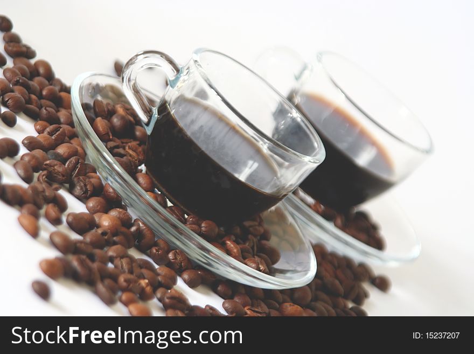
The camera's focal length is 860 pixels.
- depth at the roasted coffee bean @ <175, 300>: 32.6 cm
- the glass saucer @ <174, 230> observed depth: 33.9 cm
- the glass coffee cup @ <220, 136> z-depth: 34.2 cm
